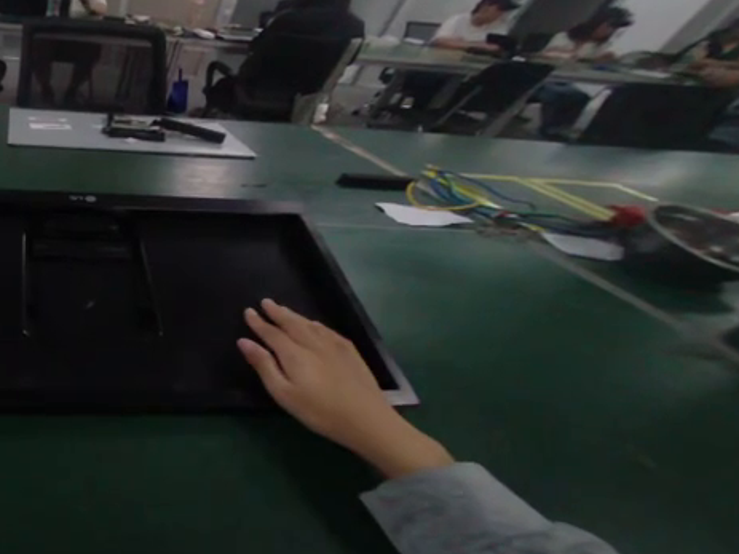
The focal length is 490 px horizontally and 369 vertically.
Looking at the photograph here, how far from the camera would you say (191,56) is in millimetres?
6030

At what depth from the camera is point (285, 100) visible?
119.21 inches

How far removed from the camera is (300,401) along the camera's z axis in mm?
371

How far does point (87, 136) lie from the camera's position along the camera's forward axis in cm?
85.1

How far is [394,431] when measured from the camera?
0.370 m

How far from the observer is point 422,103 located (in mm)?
6007

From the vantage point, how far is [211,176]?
2.901 feet

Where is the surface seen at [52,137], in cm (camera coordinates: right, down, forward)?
(-50.6, -35.3, 79.9)

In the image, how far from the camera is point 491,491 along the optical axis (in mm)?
364

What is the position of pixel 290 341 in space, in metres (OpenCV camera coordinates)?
(-0.050, 0.065, 0.417)

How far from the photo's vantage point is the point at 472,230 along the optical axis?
96.8 centimetres
